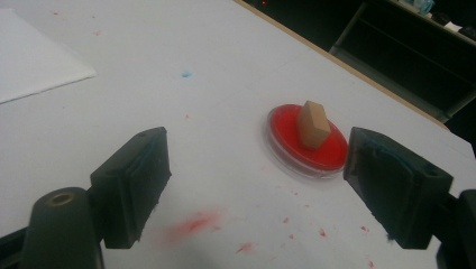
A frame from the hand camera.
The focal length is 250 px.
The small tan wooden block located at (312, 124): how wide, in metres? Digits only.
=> 0.024
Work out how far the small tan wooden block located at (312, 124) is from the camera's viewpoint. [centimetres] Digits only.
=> 18.6
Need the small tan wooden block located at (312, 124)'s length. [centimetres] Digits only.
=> 4.1
